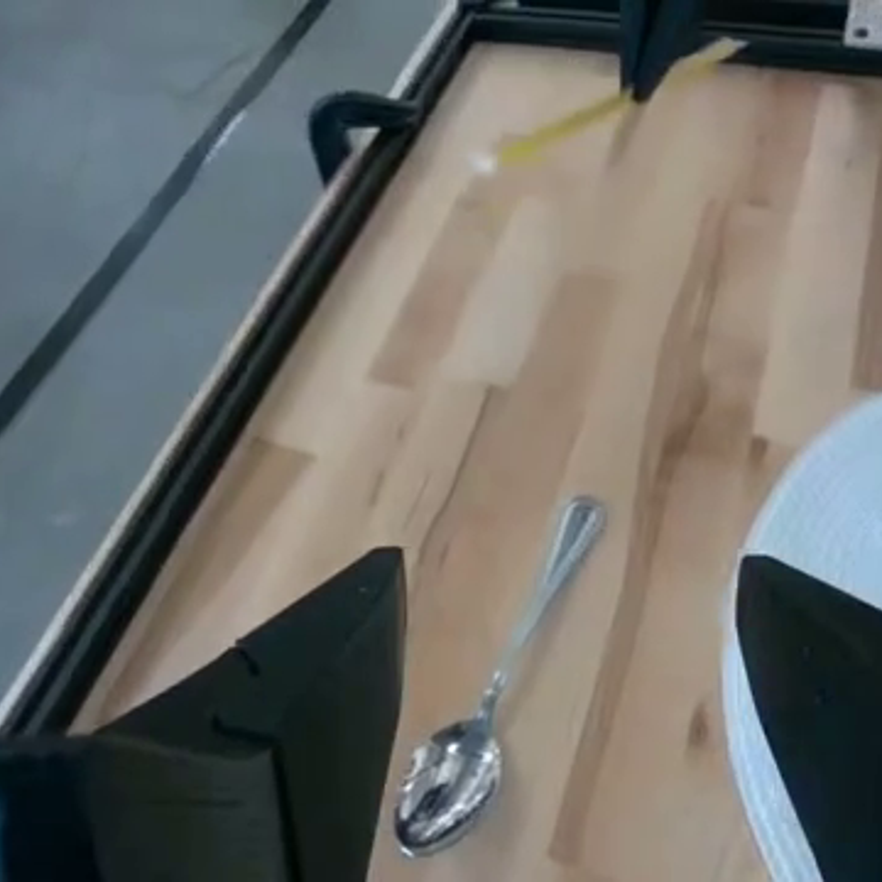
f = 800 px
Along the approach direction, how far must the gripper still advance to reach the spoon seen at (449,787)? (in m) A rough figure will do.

Estimated 0.17 metres.

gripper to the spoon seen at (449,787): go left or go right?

Left, no doubt.

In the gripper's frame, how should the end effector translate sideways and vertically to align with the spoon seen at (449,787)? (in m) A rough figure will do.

It's 0.04 metres left and 0.19 metres down.

